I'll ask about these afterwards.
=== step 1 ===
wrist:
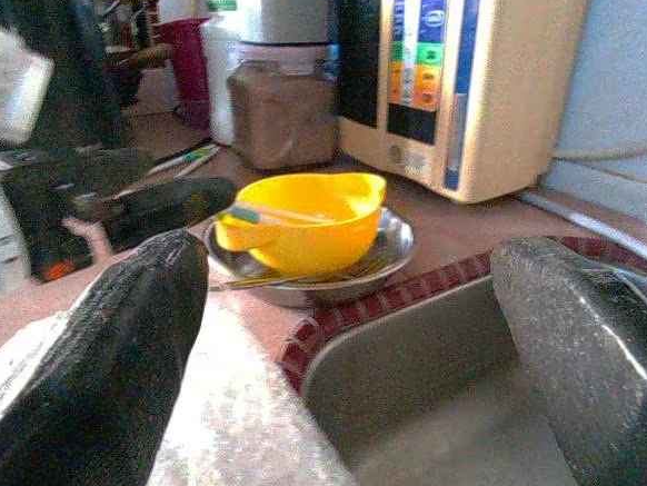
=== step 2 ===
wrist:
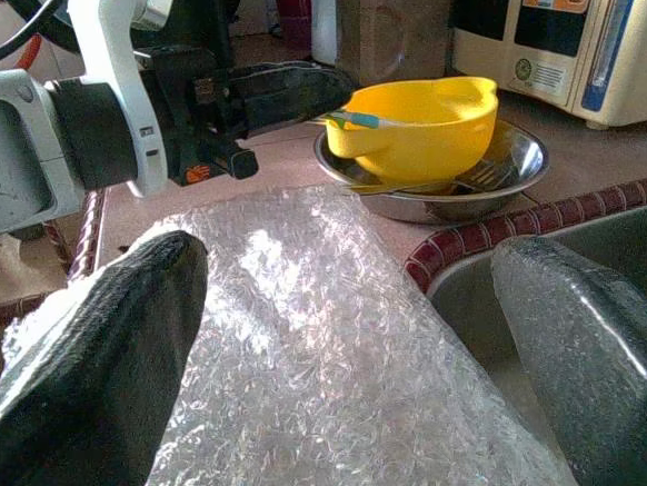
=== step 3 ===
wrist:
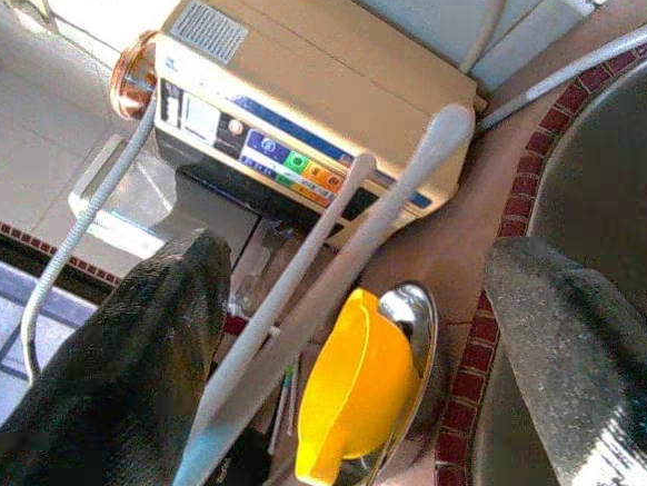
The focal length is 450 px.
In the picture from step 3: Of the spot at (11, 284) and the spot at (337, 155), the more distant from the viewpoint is the spot at (11, 284).
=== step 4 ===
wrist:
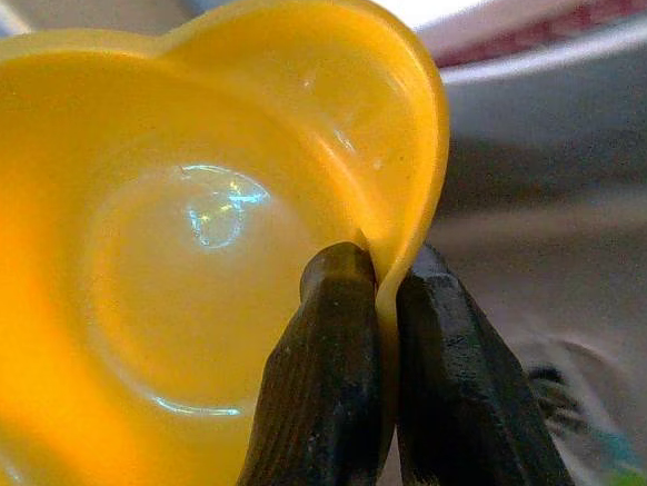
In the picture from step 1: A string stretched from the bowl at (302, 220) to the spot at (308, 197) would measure 6.2 centimetres.
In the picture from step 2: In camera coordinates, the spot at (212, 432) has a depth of 14.2 centimetres.
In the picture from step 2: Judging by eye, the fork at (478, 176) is 30.6 centimetres from the camera.
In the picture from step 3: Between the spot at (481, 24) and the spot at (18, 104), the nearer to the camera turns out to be the spot at (481, 24).
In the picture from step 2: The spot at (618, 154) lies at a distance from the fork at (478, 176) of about 13.8 centimetres.
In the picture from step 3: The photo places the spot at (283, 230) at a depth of 54.7 centimetres.
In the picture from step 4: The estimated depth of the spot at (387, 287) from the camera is 7.1 centimetres.
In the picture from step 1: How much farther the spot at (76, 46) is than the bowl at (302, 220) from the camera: 12.2 centimetres.
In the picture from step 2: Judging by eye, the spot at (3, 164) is 15.9 centimetres from the camera.
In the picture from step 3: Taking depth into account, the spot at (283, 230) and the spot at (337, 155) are 19.6 centimetres apart.
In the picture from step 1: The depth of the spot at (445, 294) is 34.4 centimetres.
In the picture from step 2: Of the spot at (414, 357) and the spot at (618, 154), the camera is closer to the spot at (414, 357).
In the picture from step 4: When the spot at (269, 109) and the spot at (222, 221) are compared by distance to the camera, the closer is the spot at (269, 109).
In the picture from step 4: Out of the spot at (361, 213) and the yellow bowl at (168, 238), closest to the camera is the spot at (361, 213).
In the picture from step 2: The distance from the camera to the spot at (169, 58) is 18.4 centimetres.
